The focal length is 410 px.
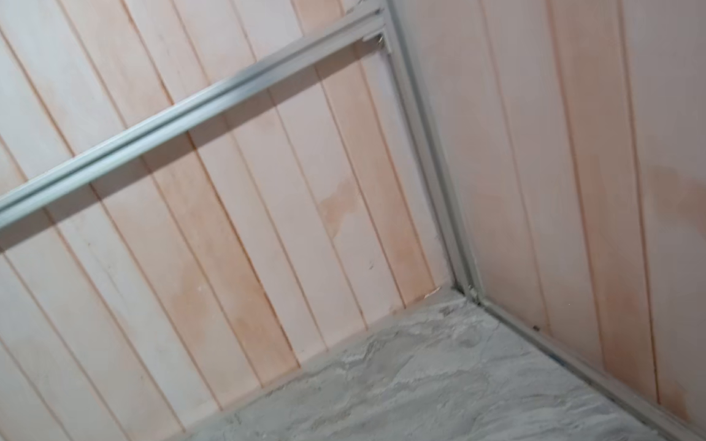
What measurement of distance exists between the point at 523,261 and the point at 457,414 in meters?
0.197

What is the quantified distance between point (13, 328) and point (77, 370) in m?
0.101

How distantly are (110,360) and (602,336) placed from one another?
0.608m

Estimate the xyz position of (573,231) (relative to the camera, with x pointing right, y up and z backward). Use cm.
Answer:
(21.0, -1.2, -45.8)

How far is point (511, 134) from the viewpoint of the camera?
0.470m

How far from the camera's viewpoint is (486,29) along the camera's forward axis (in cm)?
43.8

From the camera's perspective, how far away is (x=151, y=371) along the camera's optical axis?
1.812ft

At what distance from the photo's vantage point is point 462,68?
1.603 feet

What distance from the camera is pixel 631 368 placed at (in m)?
0.472

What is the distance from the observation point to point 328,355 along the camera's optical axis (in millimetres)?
609

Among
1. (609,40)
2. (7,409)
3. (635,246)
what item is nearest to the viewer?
(609,40)

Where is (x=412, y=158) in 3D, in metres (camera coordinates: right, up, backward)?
(0.077, 0.082, -0.622)

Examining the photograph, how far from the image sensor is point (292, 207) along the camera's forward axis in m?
0.578

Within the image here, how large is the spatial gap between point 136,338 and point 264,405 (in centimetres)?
20.3

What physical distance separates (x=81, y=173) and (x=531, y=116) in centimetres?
48.2

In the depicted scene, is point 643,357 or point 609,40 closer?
point 609,40

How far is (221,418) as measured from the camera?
1.829 feet

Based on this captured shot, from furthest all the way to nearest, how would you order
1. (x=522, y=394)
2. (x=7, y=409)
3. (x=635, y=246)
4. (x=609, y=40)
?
(x=7, y=409) > (x=522, y=394) > (x=635, y=246) > (x=609, y=40)

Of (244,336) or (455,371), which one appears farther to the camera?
(244,336)

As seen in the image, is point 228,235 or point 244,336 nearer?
point 228,235

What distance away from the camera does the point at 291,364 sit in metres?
0.624

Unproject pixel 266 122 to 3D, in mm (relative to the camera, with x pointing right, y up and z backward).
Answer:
(-120, 121, -541)

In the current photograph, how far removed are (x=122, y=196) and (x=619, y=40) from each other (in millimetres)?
518
